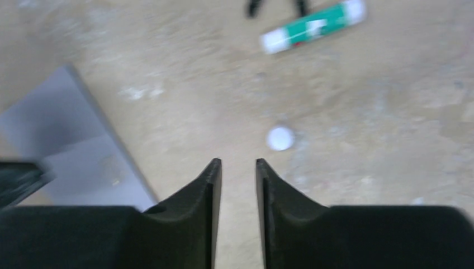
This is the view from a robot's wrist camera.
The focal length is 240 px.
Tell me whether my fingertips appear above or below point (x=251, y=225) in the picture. above
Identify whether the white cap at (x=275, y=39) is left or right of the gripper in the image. right
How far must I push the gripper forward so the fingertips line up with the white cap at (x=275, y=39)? roughly 10.5 cm
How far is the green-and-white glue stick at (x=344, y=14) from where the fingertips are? roughly 14.6 cm
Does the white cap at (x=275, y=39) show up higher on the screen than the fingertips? yes
